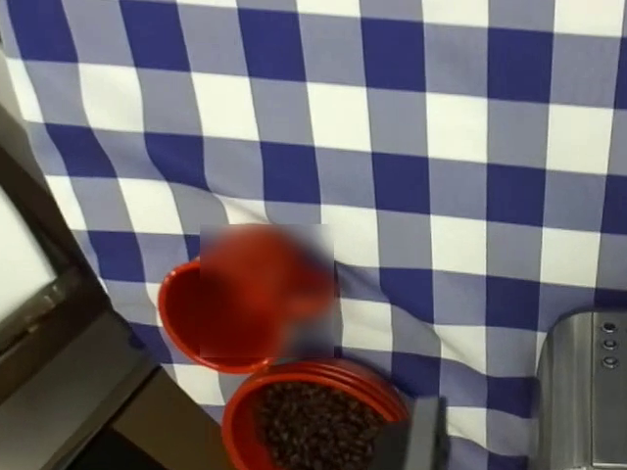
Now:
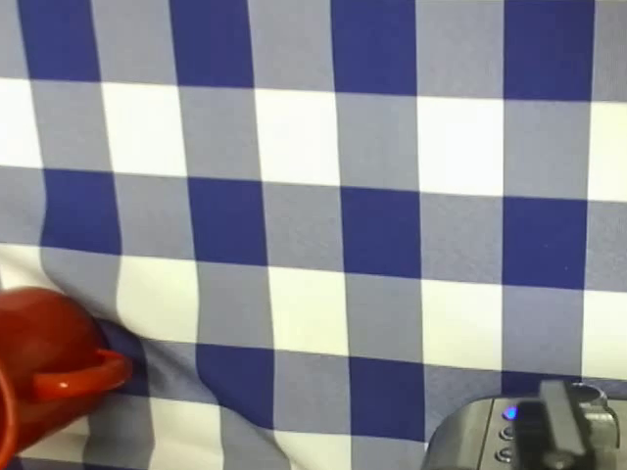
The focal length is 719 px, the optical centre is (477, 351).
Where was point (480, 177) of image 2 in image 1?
[592, 161]
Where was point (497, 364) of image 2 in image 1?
[592, 283]
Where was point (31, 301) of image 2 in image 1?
[261, 240]
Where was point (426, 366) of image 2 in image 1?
[541, 283]
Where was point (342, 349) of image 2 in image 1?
[482, 270]
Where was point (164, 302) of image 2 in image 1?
[354, 237]
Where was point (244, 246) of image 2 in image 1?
[413, 201]
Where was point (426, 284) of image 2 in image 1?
[546, 230]
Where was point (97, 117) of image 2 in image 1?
[302, 107]
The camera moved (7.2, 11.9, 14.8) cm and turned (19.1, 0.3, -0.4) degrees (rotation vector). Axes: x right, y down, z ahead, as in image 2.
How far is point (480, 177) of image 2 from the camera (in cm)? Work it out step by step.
In image 1: (592, 161)
Lens distortion: small
Without the rotation = (592, 161) rotated by (-19.1, -0.3, 0.4) degrees = (585, 406)
Parallax in y = 406 - 177 = 229 px
Pixels from centre = 406 - 351 = 55 px
Depth = (focal length · move down - pixels from centre · move ahead) / parallax = (719 · 11.9 - 55 · 14.8) / 229 = (8556.1 - 814) / 229 = 7742.1 / 229 = 33.8 cm
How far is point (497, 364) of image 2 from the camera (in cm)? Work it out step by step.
In image 1: (592, 283)
Lens distortion: small
Without the rotation = (592, 283) rotated by (-19.1, -0.3, 0.4) degrees = (591, 527)
Parallax in y = 527 - 364 = 163 px
Pixels from centre = 527 - 351 = 176 px
Depth = (focal length · move down - pixels from centre · move ahead) / parallax = (719 · 11.9 - 176 · 14.8) / 163 = (8556.1 - 2604.8) / 163 = 5951.3 / 163 = 36.5 cm
